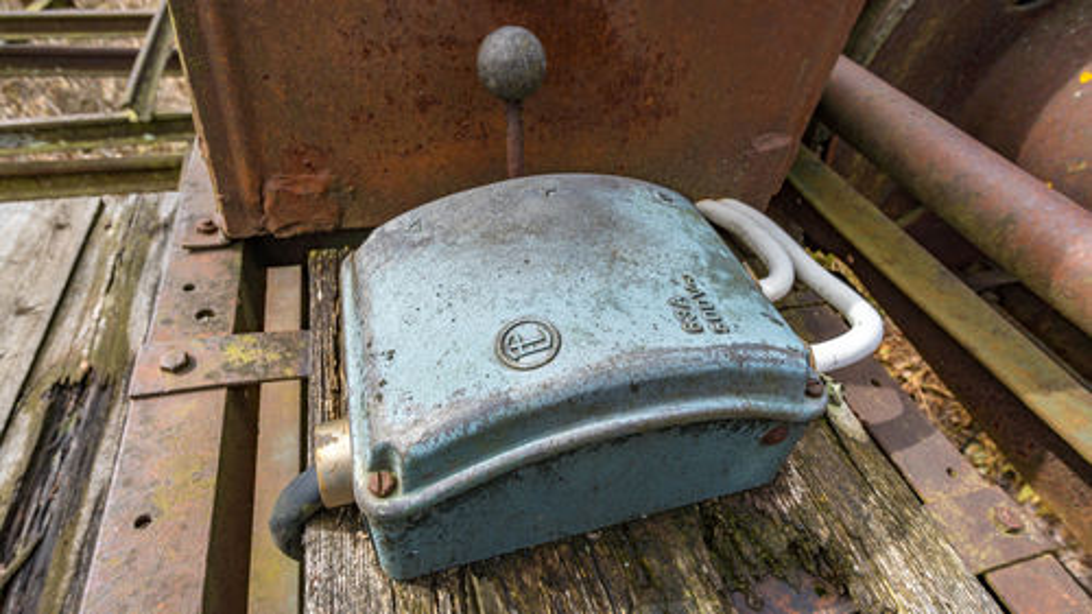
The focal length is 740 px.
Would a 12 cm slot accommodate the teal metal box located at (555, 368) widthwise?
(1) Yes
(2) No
(2) No
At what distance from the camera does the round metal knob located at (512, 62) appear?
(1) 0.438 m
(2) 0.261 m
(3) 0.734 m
(1) 0.438 m
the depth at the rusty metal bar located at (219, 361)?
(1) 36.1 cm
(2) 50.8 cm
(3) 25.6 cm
(2) 50.8 cm
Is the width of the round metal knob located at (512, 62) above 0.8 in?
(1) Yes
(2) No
(1) Yes
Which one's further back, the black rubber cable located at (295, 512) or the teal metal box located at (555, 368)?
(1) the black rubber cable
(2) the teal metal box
(1) the black rubber cable
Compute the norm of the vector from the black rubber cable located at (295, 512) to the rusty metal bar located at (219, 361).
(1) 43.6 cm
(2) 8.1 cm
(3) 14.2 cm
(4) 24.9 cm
(3) 14.2 cm
